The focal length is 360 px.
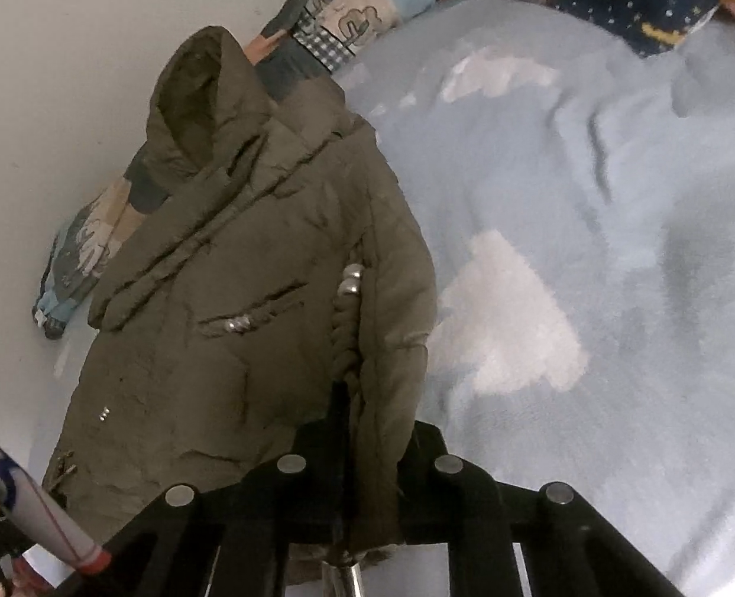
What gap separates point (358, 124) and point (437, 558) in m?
0.37

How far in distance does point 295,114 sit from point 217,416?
1.127 ft

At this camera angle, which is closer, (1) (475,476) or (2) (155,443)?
(1) (475,476)

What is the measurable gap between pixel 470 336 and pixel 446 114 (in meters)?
0.24

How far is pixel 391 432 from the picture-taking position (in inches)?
3.56

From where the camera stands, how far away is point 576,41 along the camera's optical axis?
11.40 inches

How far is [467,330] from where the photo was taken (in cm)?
18.8

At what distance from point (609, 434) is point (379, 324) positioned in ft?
0.37

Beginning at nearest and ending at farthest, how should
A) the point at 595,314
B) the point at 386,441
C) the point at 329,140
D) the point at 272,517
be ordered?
the point at 272,517 < the point at 386,441 < the point at 595,314 < the point at 329,140

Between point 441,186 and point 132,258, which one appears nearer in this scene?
point 441,186

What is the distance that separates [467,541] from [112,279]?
47.2 cm

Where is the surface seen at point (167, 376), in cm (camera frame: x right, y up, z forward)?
(-16.7, -6.6, 26.7)

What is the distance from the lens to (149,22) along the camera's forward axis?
763 mm

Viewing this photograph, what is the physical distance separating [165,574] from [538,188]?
251 millimetres

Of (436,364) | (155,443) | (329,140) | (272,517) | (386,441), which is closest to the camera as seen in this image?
(272,517)

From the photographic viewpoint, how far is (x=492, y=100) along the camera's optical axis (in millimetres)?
291

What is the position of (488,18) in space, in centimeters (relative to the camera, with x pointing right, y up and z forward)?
(19.4, 44.4, 42.9)

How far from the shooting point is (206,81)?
0.55m

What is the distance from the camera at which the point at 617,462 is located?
0.12 meters

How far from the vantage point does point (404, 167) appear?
30.4 cm

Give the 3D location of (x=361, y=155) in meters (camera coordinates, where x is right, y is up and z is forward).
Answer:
(-0.004, 0.115, 0.280)

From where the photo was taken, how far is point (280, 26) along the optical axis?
2.141 ft

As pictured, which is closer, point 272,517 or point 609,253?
point 272,517
